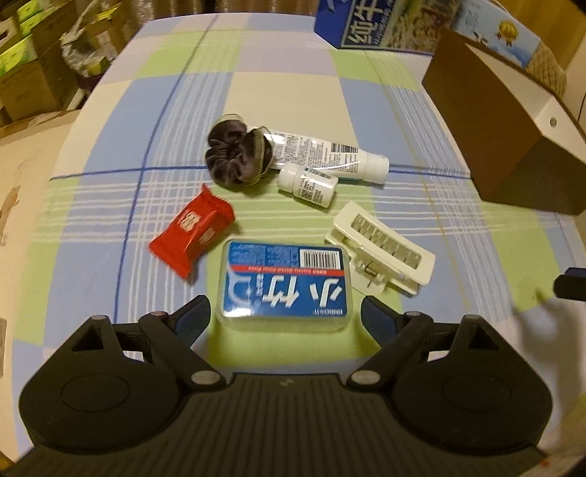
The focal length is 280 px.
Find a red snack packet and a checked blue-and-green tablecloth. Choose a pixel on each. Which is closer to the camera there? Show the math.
Red snack packet: at (192, 235), depth ≈ 18.2 cm
Checked blue-and-green tablecloth: at (293, 92), depth ≈ 30.6 cm
Compare the depths: 18.2 < 30.6
Closer to the camera: red snack packet
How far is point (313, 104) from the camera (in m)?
0.299
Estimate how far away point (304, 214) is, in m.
0.229
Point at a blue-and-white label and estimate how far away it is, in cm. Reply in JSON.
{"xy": [286, 285], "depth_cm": 16.3}
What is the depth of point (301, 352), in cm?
17.5
